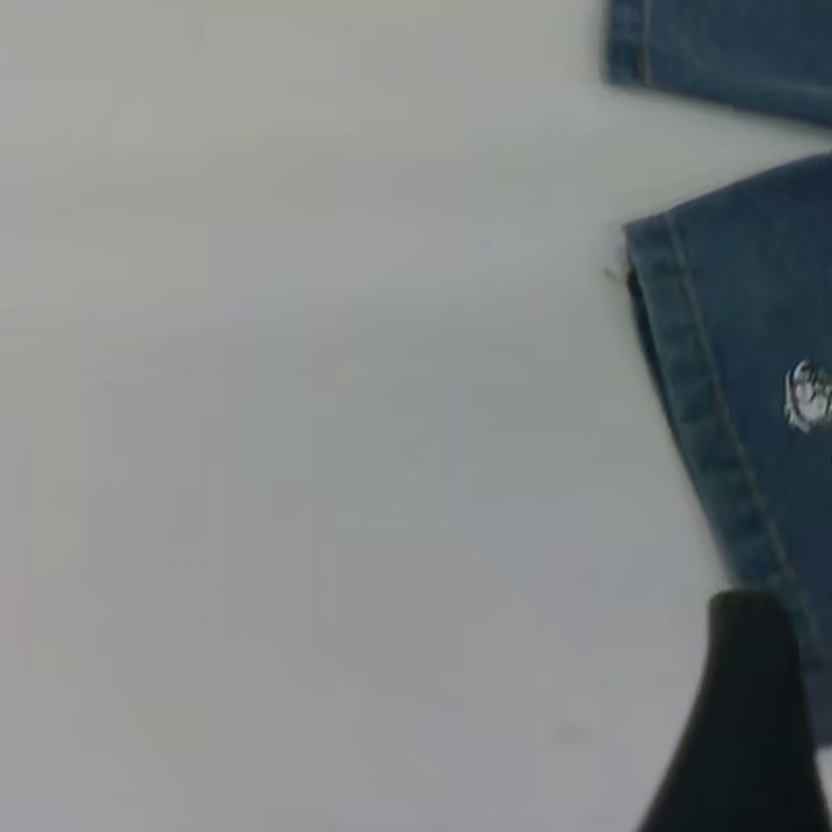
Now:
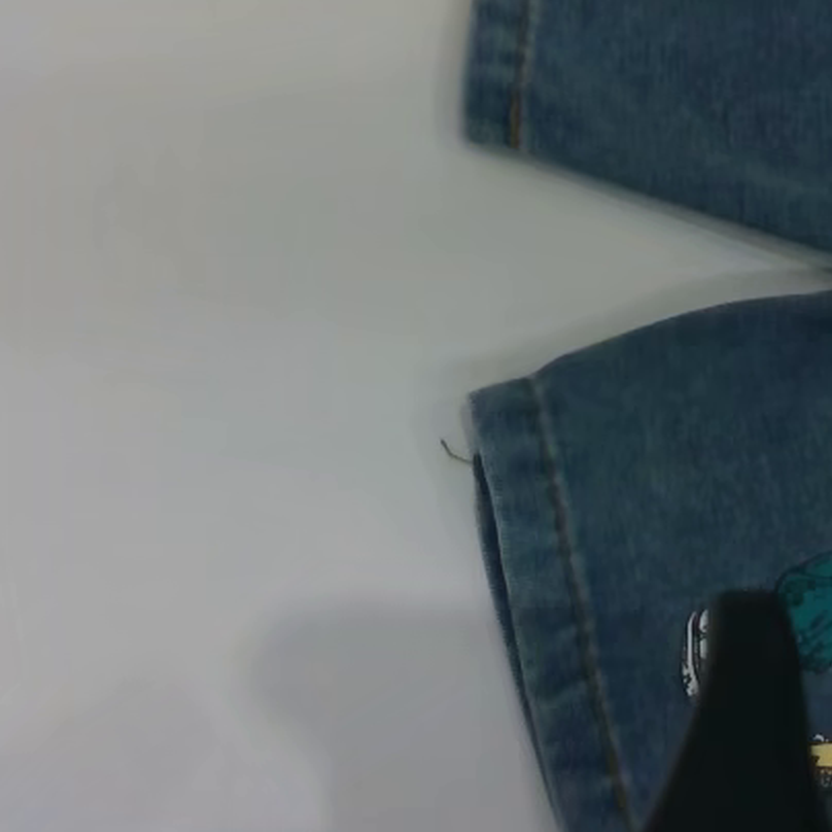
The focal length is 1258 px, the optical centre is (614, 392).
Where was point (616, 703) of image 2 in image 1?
[740, 421]
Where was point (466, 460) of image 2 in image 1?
[622, 279]
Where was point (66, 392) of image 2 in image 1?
[358, 242]
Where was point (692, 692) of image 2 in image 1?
[793, 422]
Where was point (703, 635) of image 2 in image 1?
[797, 383]
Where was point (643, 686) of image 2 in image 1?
[758, 411]
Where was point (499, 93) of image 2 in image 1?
[629, 47]
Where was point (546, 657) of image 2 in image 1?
[687, 396]
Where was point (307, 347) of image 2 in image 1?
[510, 212]
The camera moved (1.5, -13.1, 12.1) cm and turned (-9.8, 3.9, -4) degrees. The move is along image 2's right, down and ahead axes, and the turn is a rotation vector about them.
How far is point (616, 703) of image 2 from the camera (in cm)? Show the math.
Match in image 1: (740, 421)
Lens distortion: small
Without the rotation = (740, 421) rotated by (9.8, -3.9, 4) degrees = (660, 211)
Parallax in y = 211 − 703 = -492 px
Pixels from centre = 211 − 392 = -181 px
Depth = (focal length × move down − pixels from centre × move ahead) ÷ parallax = (1258 × (-13.1) − (-181) × 12.1) ÷ (-492) = (-16479.8 − (-2190.1)) ÷ (-492) = -14289.7 ÷ (-492) = 29.0 cm
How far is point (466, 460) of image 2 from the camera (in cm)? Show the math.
Match in image 1: (622, 279)
Lens distortion: small
Without the rotation = (622, 279) rotated by (9.8, -3.9, 4) degrees = (551, 54)
Parallax in y = 54 − 460 = -406 px
Pixels from centre = 54 − 392 = -338 px
Depth = (focal length × move down − pixels from centre × move ahead) ÷ parallax = (1258 × (-13.1) − (-338) × 12.1) ÷ (-406) = (-16479.8 − (-4089.8)) ÷ (-406) = -12390 ÷ (-406) = 30.5 cm
